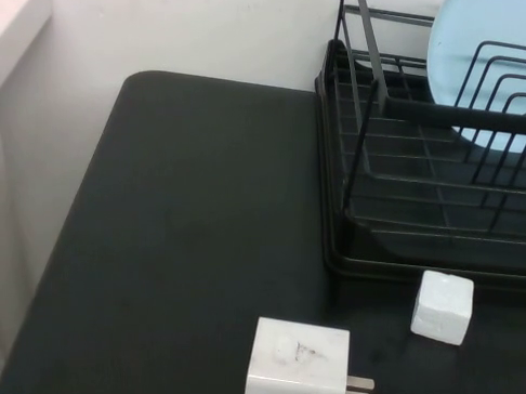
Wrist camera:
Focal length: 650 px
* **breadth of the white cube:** 4 centimetres
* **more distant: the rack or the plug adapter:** The rack
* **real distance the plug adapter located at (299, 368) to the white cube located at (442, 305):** 12 centimetres
